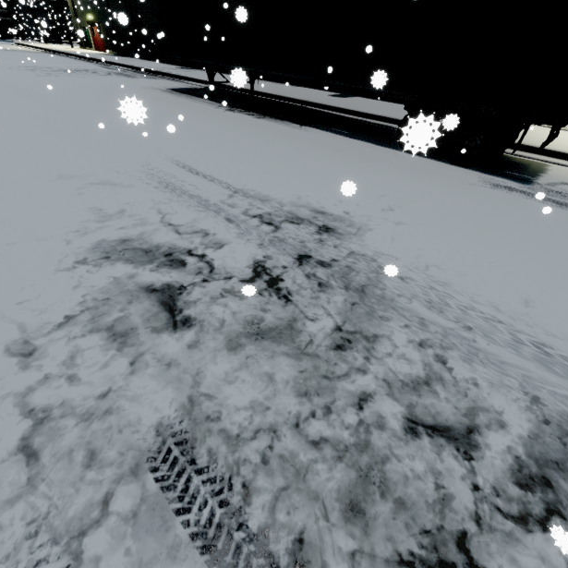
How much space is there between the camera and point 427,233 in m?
4.19

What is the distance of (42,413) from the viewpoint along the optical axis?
187 cm

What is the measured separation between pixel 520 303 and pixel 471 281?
495mm

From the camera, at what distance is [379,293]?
3041mm

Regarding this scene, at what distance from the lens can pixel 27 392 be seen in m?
1.96

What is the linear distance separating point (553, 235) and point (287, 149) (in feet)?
18.0

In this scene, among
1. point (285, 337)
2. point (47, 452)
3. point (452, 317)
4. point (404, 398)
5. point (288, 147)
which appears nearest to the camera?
point (47, 452)

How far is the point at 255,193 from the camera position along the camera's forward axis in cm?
487

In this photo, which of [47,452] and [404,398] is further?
[404,398]

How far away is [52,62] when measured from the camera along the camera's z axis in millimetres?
20290

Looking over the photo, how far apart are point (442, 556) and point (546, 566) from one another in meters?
0.51

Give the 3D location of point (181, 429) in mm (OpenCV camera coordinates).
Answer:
(-637, 900, 1852)

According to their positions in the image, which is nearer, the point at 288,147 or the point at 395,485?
the point at 395,485

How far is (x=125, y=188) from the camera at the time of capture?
4604 millimetres

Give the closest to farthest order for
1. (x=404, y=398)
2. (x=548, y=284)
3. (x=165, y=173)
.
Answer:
(x=404, y=398) → (x=548, y=284) → (x=165, y=173)

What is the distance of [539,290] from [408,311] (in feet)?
5.65

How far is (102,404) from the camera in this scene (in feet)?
6.37

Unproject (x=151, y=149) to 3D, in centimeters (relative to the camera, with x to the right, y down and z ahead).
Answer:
(-287, -292, 635)

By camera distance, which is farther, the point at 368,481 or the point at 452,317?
the point at 452,317

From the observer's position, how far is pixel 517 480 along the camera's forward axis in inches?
69.4

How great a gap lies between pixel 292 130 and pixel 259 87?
870cm

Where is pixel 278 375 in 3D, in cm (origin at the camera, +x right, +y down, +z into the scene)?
(-4, 68, 221)

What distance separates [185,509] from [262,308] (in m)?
1.56
